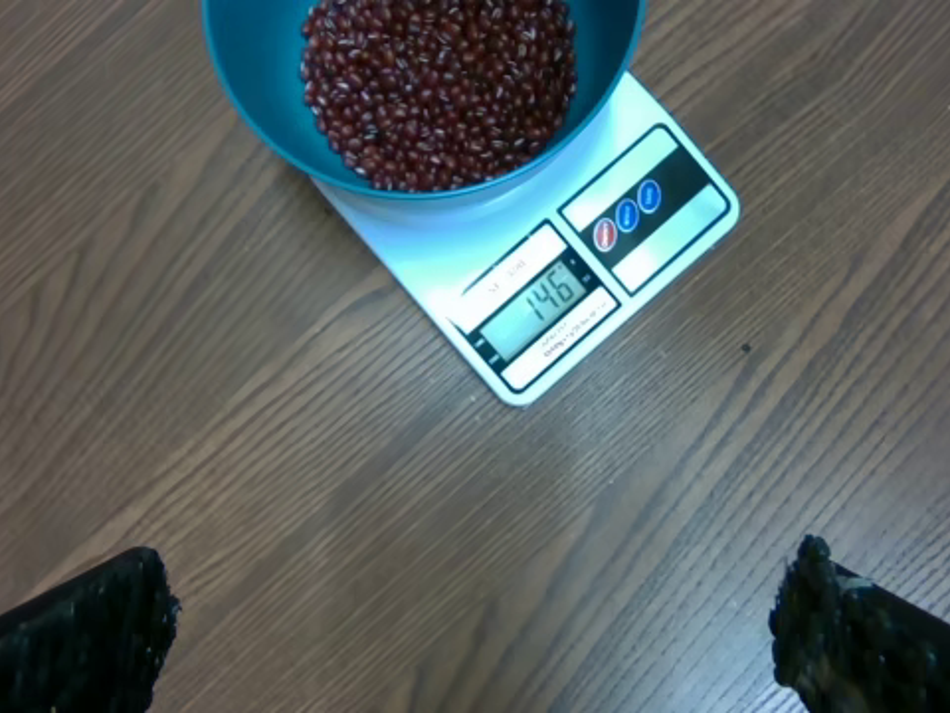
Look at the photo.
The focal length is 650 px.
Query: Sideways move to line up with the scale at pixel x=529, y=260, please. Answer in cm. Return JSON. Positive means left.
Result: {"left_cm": -2.2}
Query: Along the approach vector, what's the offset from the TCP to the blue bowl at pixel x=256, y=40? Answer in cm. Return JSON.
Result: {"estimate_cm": 22.8}
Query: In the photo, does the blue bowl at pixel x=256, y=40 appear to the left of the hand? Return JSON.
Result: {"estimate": true}
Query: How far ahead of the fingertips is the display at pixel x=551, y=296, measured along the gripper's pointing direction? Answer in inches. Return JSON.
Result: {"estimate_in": 8.9}
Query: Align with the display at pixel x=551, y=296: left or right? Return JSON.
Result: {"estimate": "right"}
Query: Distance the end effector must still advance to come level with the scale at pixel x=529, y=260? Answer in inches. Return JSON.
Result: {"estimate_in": 9.1}
